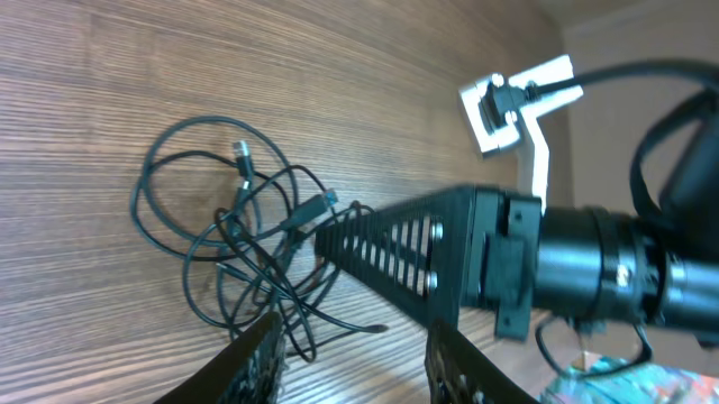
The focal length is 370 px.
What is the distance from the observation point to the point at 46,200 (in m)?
0.220

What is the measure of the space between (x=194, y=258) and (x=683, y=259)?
29.5 cm

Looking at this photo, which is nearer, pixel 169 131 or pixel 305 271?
pixel 169 131

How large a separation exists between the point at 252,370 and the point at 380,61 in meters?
0.417

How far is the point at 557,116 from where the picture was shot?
83.1 centimetres

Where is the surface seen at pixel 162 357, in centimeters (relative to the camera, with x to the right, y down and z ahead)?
(-14.2, 11.1, 26.0)

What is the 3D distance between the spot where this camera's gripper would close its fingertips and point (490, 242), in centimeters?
8.2

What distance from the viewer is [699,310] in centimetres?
16.0

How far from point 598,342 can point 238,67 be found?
3.155ft

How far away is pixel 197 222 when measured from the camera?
281mm

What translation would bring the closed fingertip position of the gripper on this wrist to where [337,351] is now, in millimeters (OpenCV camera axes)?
(-22, 117, 273)

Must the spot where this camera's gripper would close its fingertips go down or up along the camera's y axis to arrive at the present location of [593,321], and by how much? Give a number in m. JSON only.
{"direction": "down", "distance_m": 0.025}

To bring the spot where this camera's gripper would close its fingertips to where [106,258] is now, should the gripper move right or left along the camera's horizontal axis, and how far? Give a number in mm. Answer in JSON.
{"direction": "left", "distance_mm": 168}

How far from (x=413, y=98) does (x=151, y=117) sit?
12.36 inches

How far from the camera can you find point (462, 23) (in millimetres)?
563

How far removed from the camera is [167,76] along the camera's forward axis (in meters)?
0.271

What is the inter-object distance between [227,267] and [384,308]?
19.5cm

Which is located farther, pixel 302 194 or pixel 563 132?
pixel 563 132

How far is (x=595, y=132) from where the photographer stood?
85.7 cm

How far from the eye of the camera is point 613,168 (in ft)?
2.720

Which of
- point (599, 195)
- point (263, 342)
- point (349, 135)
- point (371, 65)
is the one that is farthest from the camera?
point (599, 195)

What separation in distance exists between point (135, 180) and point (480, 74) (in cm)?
52.8

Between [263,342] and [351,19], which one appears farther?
[351,19]

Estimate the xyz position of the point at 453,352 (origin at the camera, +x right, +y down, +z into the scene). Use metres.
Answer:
(0.018, 0.030, 0.071)

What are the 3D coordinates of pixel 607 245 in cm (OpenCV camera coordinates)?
(11.5, 2.0, 16.8)

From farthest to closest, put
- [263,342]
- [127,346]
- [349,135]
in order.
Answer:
[349,135] > [127,346] > [263,342]

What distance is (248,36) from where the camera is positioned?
12.50 inches
